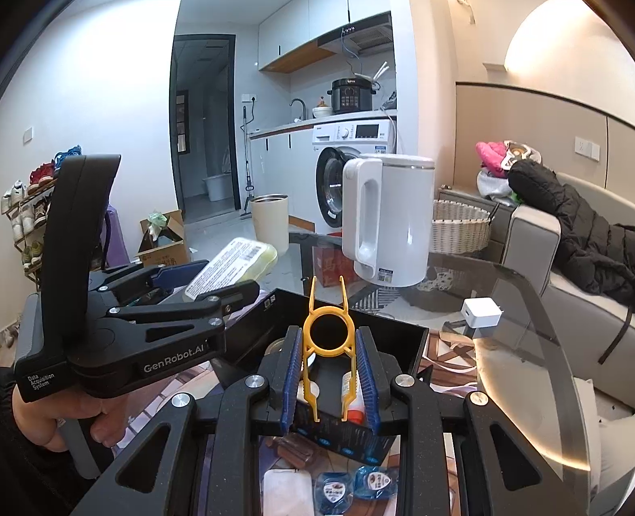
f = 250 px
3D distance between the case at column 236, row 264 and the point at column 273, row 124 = 2.73m.
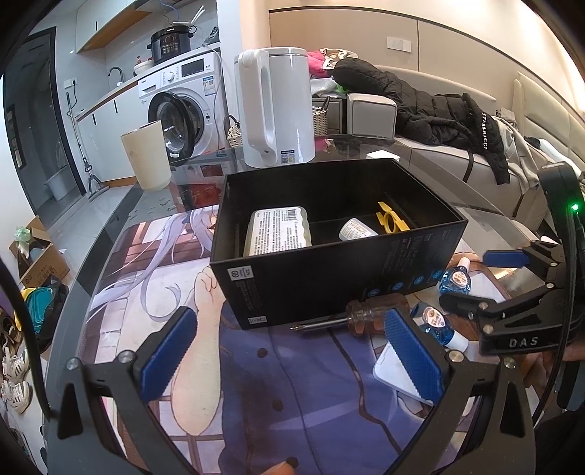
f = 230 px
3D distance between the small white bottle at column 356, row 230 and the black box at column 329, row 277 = 0.09m.
